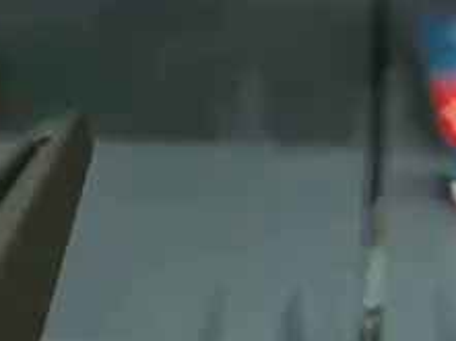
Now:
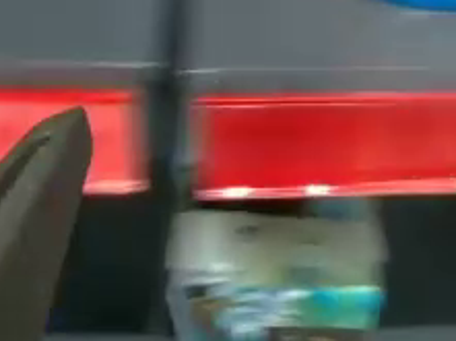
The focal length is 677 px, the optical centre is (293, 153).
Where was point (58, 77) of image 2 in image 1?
out of view
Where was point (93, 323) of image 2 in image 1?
out of view
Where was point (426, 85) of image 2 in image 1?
out of view
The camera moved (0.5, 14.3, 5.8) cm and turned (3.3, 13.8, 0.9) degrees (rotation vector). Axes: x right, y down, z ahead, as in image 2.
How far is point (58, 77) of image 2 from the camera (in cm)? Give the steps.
In image 1: out of view, so can't triangulate
Depth by eye ≈ 24.0 cm
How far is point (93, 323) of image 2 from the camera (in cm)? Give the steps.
In image 1: out of view, so can't triangulate
Depth by eye ≈ 59.4 cm
